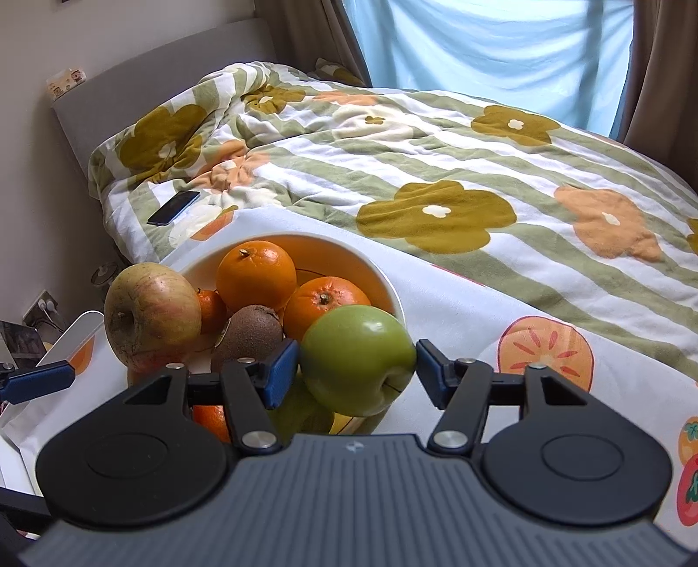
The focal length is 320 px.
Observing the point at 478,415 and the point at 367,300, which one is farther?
the point at 367,300

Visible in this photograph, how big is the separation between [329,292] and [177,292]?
95 millimetres

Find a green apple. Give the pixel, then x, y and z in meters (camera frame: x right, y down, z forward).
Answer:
[358, 358], at (0.002, 0.033, 0.118)

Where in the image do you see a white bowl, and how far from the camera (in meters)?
(383,278), 0.219 meters

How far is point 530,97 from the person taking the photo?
3.571ft

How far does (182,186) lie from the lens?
2.614 ft

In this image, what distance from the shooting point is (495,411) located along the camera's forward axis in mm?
169

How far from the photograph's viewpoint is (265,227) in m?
0.33

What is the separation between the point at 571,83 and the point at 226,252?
1424 mm

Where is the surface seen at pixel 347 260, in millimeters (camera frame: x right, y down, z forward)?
(-4, -7, 240)

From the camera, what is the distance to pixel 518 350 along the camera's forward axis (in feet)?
0.68

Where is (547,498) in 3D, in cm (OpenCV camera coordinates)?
(3.2, 3.8, 3.6)

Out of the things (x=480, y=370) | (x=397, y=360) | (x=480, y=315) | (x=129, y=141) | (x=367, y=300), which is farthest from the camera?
(x=129, y=141)

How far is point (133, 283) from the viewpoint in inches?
6.42

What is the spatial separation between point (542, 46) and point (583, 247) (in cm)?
100.5

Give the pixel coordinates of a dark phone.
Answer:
(174, 206)

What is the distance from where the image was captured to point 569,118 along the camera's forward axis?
3.425 feet

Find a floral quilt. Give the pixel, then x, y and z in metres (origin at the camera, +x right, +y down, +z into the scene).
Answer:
(436,174), at (0.197, -0.225, 0.731)

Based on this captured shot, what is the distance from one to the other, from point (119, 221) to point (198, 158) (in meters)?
0.29

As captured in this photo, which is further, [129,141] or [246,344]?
[129,141]

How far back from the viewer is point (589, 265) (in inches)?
18.64
